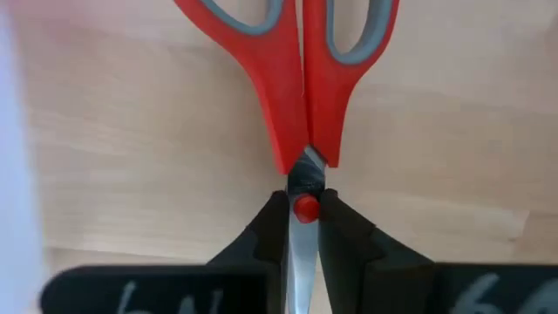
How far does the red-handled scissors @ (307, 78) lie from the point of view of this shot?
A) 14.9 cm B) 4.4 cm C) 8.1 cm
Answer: C
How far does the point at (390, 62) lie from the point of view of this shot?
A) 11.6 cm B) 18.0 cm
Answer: A
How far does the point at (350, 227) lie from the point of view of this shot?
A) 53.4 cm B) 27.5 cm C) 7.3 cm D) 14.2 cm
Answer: C
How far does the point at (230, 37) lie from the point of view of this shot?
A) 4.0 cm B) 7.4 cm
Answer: B
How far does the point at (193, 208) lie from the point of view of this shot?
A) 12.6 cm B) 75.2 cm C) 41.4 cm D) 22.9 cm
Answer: A
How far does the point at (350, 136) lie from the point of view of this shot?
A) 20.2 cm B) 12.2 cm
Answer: B
